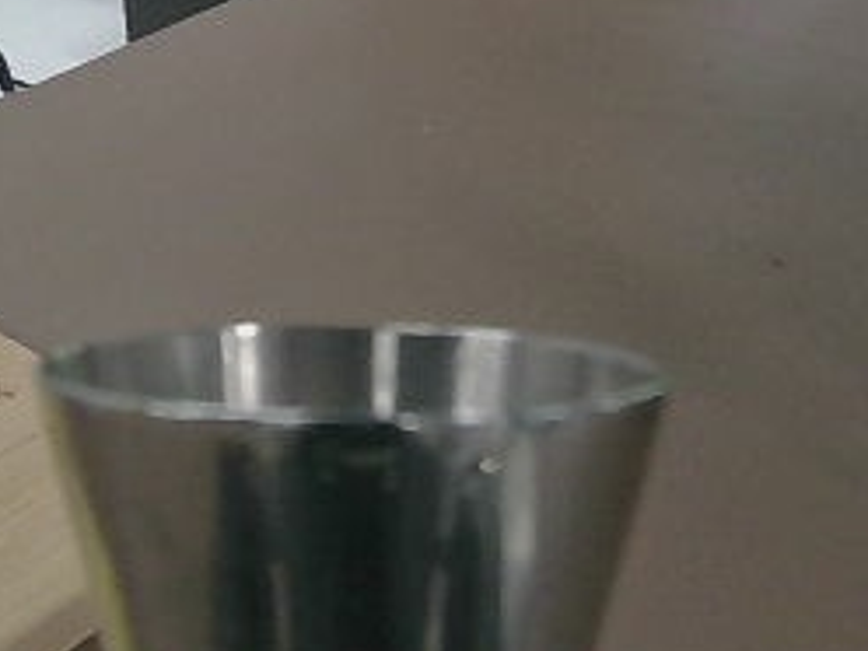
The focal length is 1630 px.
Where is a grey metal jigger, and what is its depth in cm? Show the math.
Pixel: (351, 530)
Opposite edges: (103, 624), (596, 624)
Span in pixels = 596 - 103 = 493 px
Real span ≈ 3.5 cm
Distance from the camera = focal length * real span / span in pixels = 1630 * 3.5 / 493 = 11.6 cm
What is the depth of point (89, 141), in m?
0.718
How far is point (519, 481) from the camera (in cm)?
10.7
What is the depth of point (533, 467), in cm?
10.8
